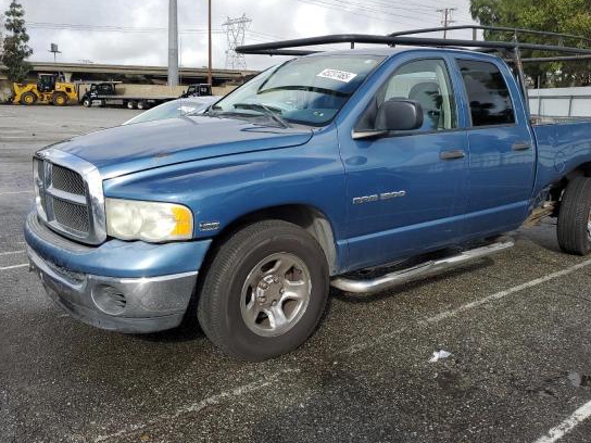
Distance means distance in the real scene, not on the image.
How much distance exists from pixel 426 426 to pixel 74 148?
2.53m

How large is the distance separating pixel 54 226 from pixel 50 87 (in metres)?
55.7

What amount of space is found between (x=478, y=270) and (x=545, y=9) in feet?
85.6

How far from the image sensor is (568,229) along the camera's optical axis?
5.76 metres

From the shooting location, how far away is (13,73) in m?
66.3

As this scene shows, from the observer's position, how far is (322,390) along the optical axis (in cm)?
329

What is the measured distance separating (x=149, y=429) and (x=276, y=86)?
267cm

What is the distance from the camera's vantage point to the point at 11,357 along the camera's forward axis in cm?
369

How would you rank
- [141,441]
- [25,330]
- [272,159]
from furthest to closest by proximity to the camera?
1. [25,330]
2. [272,159]
3. [141,441]

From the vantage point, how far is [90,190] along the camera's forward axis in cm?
315

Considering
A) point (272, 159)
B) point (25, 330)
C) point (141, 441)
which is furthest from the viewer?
point (25, 330)

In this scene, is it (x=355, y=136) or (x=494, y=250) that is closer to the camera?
(x=355, y=136)

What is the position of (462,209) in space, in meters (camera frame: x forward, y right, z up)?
(4.45, 1.26, 0.09)

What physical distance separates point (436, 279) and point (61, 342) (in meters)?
3.04

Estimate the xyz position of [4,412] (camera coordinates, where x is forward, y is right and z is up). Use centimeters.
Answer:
(307, -147, -97)

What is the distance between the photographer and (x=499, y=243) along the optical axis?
496 cm

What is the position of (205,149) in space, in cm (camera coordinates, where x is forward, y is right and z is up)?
(330, -50, 40)

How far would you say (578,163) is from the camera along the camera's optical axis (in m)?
5.48

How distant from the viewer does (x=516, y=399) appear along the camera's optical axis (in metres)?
3.21

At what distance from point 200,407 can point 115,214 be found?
110 cm

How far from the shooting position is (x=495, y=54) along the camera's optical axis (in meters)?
5.10

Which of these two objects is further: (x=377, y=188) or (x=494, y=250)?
(x=494, y=250)

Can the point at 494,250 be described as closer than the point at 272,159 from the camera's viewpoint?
No
